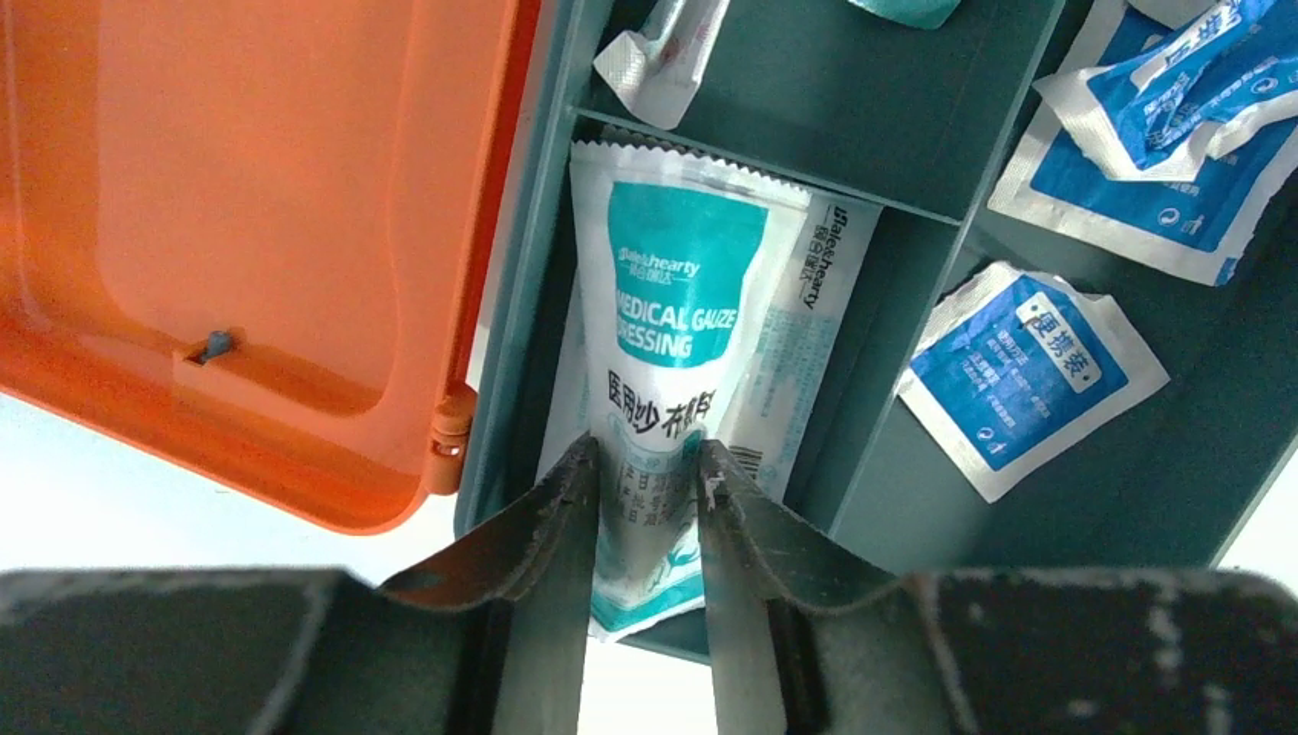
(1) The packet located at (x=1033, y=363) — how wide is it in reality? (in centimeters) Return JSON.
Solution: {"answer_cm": 4.8}
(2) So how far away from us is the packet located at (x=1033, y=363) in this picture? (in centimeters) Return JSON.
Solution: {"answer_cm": 14.8}
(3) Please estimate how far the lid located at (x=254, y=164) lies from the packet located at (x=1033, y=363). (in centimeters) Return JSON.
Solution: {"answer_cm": 19.2}
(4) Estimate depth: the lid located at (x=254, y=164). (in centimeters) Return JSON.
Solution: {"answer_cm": 16.2}
